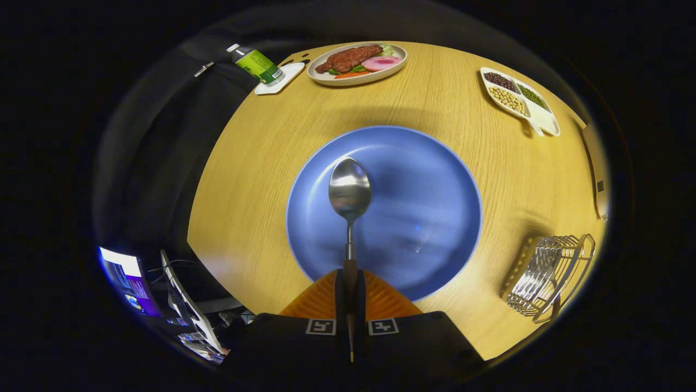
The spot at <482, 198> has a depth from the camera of 154 millimeters.
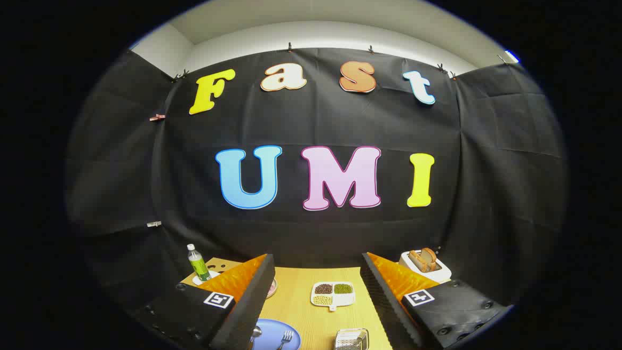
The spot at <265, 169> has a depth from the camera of 780 millimeters.
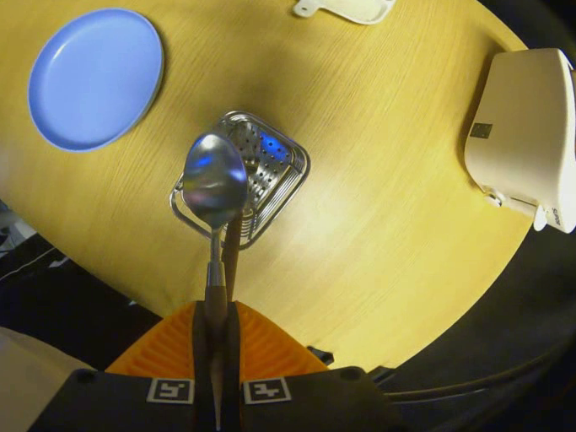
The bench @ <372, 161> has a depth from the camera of 293 millimeters.
